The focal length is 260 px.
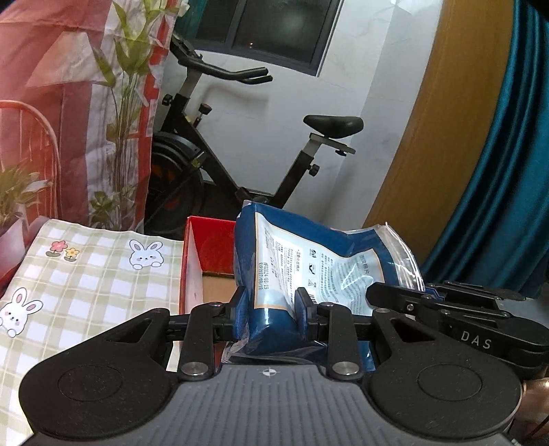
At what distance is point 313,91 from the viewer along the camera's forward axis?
45.48 inches

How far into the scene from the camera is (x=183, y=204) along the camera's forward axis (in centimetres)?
115.2

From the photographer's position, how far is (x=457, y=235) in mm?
783

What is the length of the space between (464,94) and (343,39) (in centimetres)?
73.2

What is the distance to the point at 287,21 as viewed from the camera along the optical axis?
105.7 cm

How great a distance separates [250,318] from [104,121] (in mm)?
726

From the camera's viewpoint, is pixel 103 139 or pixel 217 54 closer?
pixel 103 139

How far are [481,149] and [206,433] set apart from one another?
1.02 metres

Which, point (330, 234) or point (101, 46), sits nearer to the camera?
point (330, 234)

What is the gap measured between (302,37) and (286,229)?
4.598ft

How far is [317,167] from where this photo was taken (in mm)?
1064

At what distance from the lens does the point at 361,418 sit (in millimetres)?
41

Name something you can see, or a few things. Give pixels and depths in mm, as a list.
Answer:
- checked worktop [86,274]: 377 mm

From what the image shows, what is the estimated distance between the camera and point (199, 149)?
3.413 feet

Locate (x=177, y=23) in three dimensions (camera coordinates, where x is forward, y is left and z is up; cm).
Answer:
(102.1, 53.0, 118.8)

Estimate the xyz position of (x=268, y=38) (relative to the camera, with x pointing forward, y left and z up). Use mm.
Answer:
(1113, 12, 1057)

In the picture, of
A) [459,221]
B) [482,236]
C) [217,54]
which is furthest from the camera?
[217,54]

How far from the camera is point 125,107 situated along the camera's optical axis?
2.101ft
